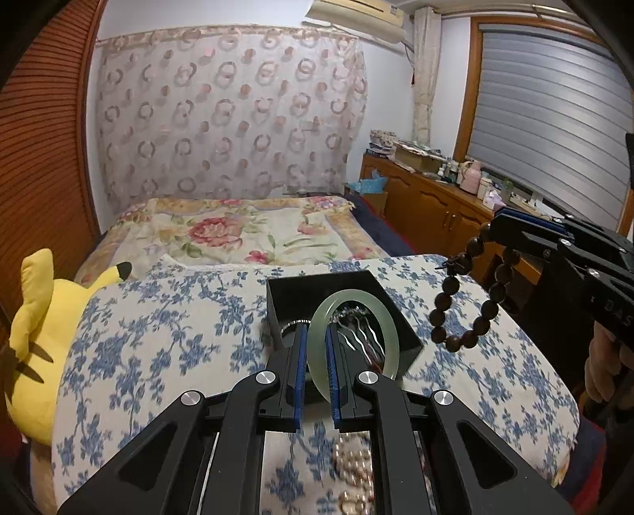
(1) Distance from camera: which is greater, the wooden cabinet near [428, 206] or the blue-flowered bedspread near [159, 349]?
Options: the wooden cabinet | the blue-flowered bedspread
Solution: the wooden cabinet
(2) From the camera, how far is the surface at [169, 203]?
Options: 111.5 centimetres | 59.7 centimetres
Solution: 111.5 centimetres
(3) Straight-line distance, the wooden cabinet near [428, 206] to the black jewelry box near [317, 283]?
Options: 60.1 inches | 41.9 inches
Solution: 60.1 inches
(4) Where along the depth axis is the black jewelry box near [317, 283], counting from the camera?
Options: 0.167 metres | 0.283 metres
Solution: 0.283 metres
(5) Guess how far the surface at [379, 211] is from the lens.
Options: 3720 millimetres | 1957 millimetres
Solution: 1957 millimetres
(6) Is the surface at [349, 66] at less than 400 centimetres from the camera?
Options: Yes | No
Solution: Yes
